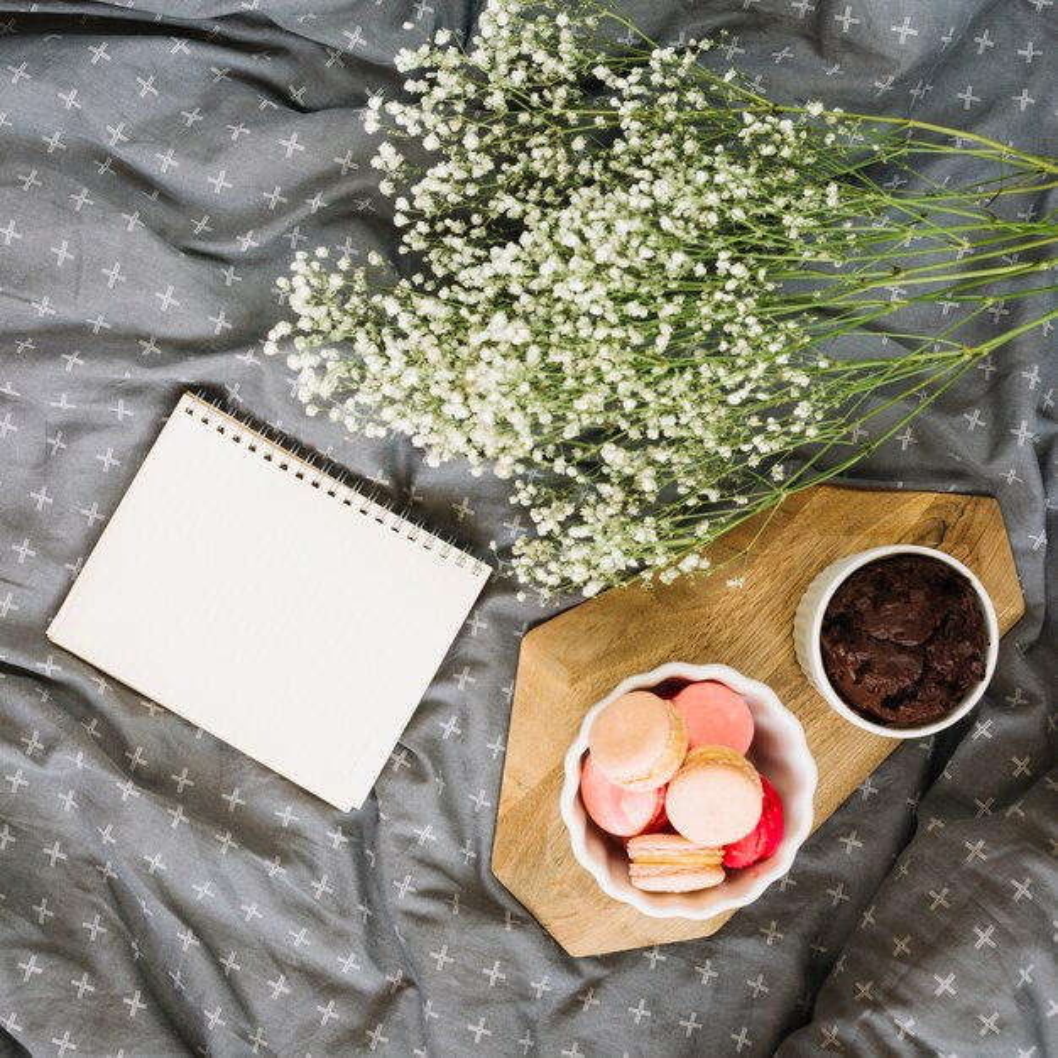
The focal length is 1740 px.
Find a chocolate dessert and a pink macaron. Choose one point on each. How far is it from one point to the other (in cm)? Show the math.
Chocolate dessert: at (905, 639), depth ≈ 91.4 cm
Pink macaron: at (638, 741), depth ≈ 89.8 cm
Difference across the image ≈ 15.0 cm
Depth difference = 91.4 - 89.8 = 1.6 cm
Total distance = sqrt(difference across the image^2 + depth difference^2) = sqrt(15.0^2 + 1.6^2) = 15.1 cm
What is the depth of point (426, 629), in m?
1.03
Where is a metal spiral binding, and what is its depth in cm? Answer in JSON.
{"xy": [320, 475], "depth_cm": 103.4}
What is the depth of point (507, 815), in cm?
101.9
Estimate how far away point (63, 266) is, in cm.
103.4
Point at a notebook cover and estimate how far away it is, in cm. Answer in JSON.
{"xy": [267, 605], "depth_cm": 103.4}
